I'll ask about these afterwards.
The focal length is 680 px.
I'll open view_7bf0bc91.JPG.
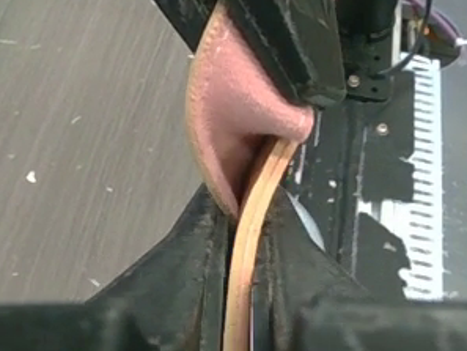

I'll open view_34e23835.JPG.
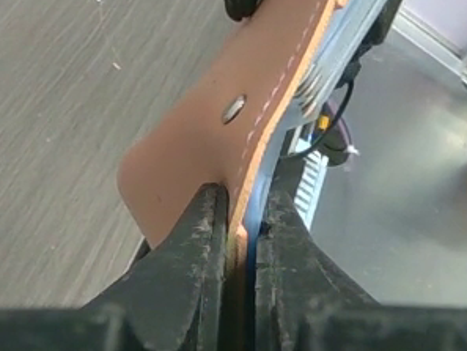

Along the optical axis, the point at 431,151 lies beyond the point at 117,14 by 0.149 m.
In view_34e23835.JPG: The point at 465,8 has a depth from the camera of 0.896 m.
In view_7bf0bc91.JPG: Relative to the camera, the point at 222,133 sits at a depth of 0.107 m.
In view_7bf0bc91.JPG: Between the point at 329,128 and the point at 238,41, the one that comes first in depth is the point at 238,41.
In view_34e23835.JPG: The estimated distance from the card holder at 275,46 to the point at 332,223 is 0.541 m.
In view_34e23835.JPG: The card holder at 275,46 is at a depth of 0.138 m.
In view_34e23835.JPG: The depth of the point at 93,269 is 0.519 m.
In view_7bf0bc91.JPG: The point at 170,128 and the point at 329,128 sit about 0.138 m from each other.
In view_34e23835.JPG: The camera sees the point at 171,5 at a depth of 0.705 m.
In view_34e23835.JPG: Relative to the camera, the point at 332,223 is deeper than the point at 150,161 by 0.486 m.
